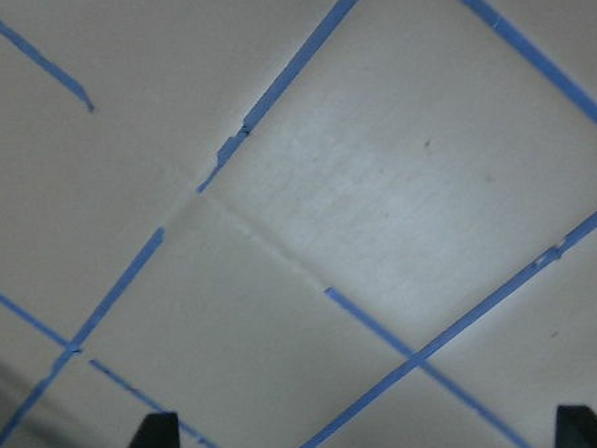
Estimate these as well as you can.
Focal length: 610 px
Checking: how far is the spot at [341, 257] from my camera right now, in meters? 0.525
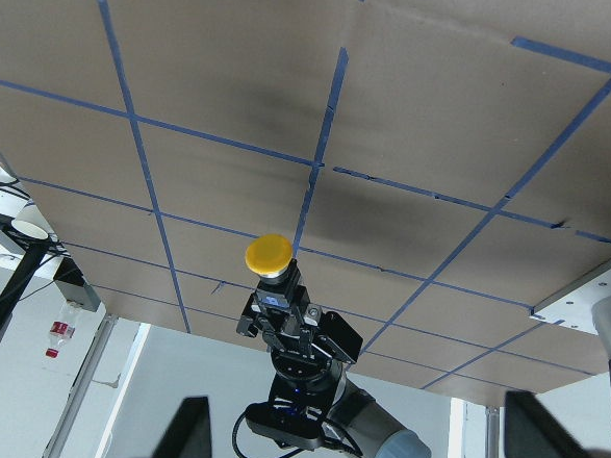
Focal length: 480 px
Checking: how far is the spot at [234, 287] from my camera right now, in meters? 1.053
